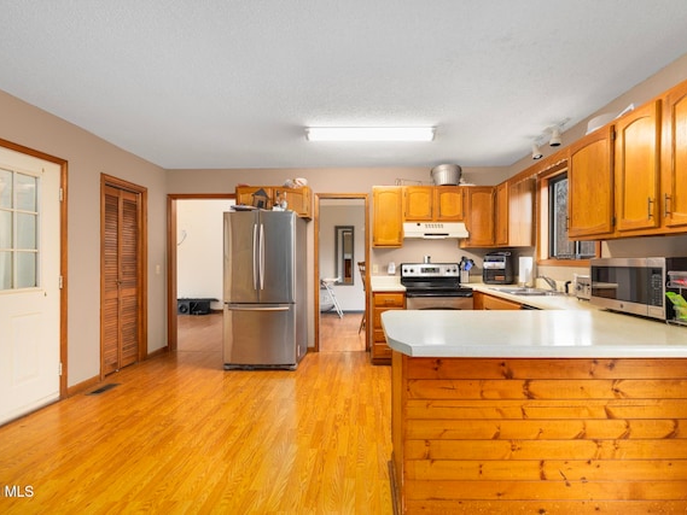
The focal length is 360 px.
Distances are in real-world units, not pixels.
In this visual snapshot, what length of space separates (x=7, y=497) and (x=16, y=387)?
3.87 feet

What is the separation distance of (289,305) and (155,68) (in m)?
2.43

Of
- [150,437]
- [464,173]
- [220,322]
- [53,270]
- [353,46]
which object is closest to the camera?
[353,46]

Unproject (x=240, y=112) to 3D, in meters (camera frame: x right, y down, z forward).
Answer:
(-0.84, -1.18, 3.01)

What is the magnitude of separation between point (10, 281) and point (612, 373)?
12.5 feet

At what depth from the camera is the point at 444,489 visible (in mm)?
1435

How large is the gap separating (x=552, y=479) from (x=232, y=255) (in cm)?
336

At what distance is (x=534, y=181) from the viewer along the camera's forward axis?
386 cm

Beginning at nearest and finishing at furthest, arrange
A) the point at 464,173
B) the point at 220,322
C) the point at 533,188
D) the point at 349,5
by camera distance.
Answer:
1. the point at 349,5
2. the point at 533,188
3. the point at 464,173
4. the point at 220,322

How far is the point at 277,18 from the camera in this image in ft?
6.05

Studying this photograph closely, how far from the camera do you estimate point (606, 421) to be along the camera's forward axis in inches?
54.5

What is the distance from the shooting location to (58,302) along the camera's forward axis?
3165 mm

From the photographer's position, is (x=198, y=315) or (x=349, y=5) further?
(x=198, y=315)

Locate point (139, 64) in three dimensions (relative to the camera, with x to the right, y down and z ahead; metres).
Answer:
(-1.25, -1.19, 2.28)

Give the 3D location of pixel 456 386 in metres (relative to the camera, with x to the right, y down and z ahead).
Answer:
(0.45, 0.51, 1.43)

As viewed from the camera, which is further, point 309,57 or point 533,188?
point 533,188

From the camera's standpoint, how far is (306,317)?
15.0 feet

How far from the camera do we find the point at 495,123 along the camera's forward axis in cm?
317

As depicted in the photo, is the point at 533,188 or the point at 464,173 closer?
the point at 533,188

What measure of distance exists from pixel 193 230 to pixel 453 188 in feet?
18.7

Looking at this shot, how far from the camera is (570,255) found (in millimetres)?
3477

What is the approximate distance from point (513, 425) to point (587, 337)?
460 millimetres

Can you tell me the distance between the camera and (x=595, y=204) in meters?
2.27
